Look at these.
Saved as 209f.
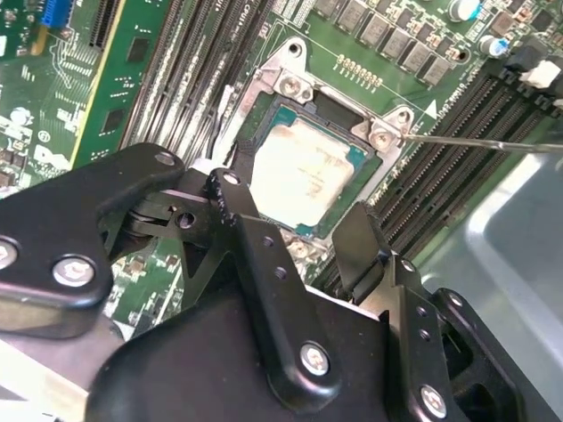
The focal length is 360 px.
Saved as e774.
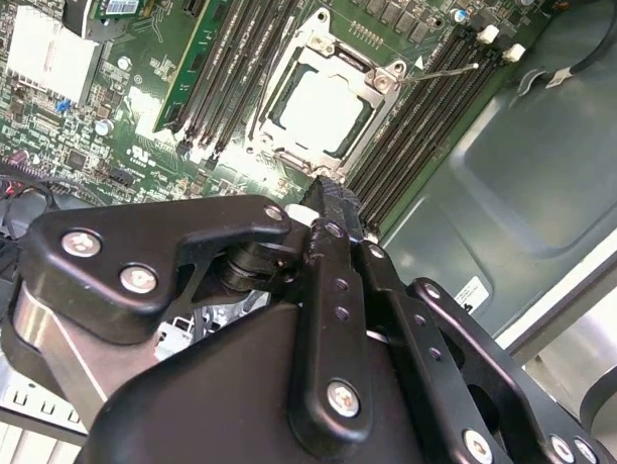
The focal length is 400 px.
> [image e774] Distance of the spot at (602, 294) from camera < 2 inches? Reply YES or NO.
NO.
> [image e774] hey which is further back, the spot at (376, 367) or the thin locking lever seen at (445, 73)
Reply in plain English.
The farther one is the thin locking lever seen at (445, 73).
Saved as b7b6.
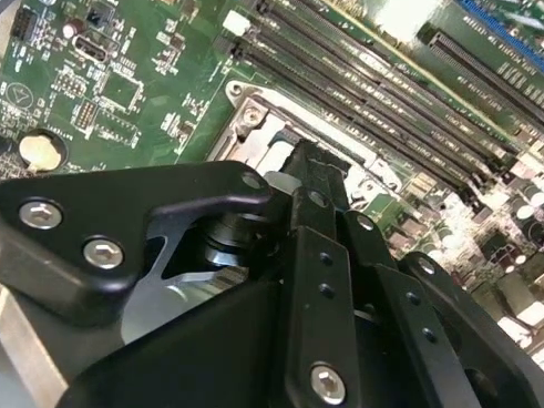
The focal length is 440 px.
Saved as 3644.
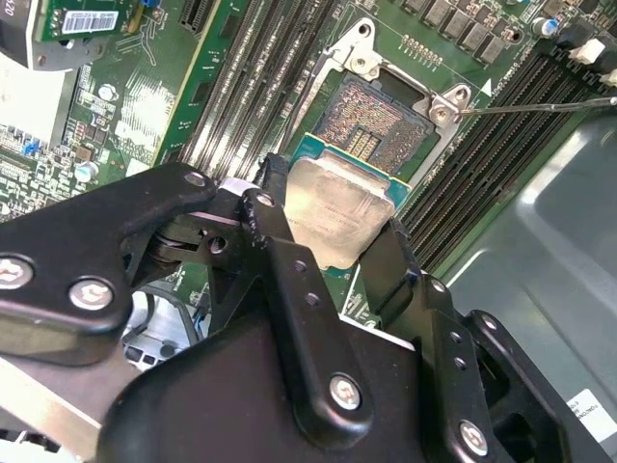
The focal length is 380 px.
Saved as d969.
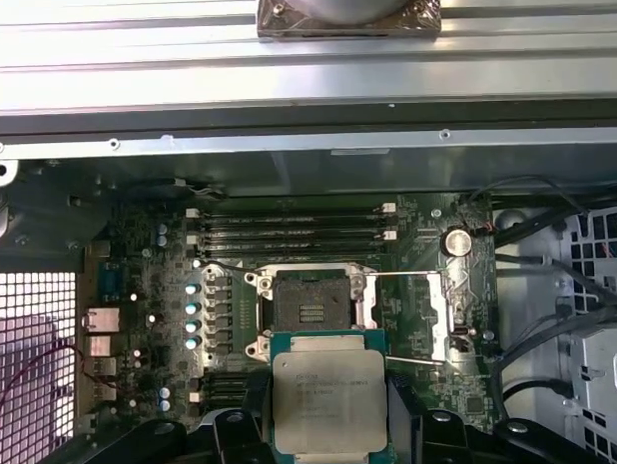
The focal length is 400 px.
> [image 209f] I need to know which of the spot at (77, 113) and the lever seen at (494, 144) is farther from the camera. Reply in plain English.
Looks like the spot at (77, 113).
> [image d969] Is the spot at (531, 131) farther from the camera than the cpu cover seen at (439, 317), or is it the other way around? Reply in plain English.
The cpu cover seen at (439, 317) lies farther out.
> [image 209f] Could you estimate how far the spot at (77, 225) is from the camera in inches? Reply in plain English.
Somewhere near 2.6 inches.
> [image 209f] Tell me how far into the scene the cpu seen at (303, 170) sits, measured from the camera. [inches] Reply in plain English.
Its depth is about 6.3 inches.
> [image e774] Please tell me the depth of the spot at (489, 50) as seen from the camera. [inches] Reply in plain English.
It's roughly 9.3 inches from the lens.
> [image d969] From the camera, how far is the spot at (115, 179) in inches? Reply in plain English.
It's about 9.9 inches away.
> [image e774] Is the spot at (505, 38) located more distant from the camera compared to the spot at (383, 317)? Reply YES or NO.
YES.
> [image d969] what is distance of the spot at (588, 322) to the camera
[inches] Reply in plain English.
Roughly 9.2 inches from the viewpoint.
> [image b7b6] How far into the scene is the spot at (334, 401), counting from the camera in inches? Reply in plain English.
Maybe 2.4 inches.
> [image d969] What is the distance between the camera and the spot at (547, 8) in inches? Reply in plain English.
Its depth is about 13.6 inches.
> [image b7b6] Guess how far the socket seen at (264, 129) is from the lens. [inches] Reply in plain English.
Depth: 8.1 inches.
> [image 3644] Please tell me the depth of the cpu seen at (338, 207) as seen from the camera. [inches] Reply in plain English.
The cpu seen at (338, 207) sits about 5.6 inches away.
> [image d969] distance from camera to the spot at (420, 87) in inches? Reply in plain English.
It's about 13.5 inches away.
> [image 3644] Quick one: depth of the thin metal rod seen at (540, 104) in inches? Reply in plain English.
Roughly 7.2 inches.
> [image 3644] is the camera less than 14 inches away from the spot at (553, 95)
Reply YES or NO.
YES.
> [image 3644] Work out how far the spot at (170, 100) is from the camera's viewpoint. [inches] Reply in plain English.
Estimated at 7.3 inches.
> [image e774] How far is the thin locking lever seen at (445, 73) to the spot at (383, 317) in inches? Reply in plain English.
Just about 7.9 inches.
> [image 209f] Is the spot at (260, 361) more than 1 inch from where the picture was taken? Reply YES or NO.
YES.
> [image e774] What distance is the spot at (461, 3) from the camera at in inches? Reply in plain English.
Its depth is about 9.0 inches.
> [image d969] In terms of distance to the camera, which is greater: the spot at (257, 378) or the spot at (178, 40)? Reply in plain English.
the spot at (178, 40)
